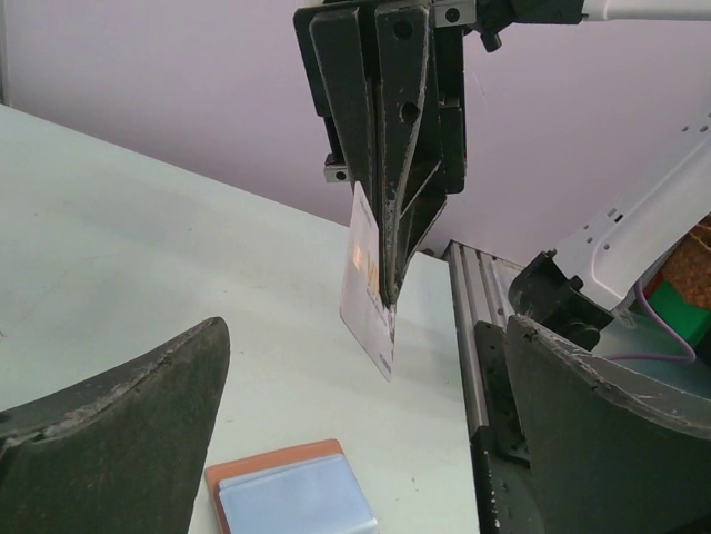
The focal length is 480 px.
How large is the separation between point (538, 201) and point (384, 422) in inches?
18.47

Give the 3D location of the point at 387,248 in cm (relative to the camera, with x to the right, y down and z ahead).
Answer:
(1.4, -0.8, 20.4)

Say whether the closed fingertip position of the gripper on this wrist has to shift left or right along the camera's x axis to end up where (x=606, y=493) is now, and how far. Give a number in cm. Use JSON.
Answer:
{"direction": "right", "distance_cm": 4.1}

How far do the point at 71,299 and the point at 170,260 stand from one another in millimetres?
106

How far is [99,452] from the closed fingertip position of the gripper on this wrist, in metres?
0.085

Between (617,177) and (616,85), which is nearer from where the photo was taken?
(616,85)

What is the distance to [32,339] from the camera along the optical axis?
374 millimetres

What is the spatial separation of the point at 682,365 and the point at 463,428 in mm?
446

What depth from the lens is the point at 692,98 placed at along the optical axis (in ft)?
2.084

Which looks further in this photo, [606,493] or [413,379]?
[413,379]

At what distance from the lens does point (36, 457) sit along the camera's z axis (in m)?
0.063

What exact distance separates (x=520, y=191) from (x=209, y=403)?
684 millimetres

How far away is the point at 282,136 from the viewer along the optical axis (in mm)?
713

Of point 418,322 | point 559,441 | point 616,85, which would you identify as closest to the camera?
point 559,441

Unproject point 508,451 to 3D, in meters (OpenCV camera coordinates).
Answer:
(0.138, 0.166, 0.425)

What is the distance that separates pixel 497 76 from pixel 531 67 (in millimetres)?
46

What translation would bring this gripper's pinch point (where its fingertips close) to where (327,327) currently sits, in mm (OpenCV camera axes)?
(-33, 45, 353)

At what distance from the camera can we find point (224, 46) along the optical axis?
0.654 meters

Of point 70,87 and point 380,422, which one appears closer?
point 380,422

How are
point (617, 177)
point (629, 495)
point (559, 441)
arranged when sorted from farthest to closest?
point (617, 177)
point (559, 441)
point (629, 495)

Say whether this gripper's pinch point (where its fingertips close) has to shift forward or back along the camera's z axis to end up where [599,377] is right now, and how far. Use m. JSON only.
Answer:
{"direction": "back", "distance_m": 0.059}

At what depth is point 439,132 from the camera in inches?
9.10

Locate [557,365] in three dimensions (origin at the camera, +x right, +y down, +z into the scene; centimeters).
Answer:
(4.5, 2.2, 10.4)

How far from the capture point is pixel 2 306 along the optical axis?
1.282 ft

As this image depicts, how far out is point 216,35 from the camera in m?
0.649

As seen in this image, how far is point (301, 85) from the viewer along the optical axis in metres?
0.673

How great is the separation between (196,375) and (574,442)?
0.287ft
